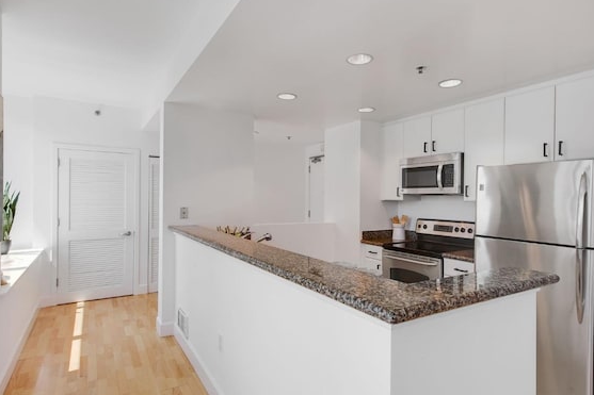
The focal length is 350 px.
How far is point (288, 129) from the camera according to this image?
4.69 m

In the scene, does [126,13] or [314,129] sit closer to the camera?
[126,13]

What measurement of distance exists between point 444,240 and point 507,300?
8.60 feet

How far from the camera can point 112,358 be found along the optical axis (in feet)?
9.40

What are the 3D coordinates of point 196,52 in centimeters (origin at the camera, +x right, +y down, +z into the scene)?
(-63, -92, 219)

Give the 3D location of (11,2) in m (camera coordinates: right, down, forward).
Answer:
(-1.71, -1.17, 2.09)

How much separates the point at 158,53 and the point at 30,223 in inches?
110

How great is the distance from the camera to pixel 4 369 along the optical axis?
245 centimetres

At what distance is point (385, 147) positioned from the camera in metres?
4.03

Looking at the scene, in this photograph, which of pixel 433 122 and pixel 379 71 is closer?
pixel 379 71

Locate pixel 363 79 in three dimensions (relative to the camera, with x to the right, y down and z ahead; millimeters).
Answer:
(500, -894, 2602)

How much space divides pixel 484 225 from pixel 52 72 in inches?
160

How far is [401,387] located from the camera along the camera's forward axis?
2.96 feet

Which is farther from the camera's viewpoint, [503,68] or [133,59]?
[133,59]

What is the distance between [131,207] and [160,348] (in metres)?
2.24

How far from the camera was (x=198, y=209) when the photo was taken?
3431 mm

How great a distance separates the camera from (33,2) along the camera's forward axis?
82.4 inches

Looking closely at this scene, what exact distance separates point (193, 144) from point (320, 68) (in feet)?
5.20

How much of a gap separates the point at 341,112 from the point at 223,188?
4.78 ft

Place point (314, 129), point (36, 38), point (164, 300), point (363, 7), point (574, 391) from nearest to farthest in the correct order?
point (363, 7) → point (574, 391) → point (36, 38) → point (164, 300) → point (314, 129)

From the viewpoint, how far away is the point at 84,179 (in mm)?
4357

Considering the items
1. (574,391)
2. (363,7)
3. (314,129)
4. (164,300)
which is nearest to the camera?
(363,7)

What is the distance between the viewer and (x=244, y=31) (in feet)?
5.94
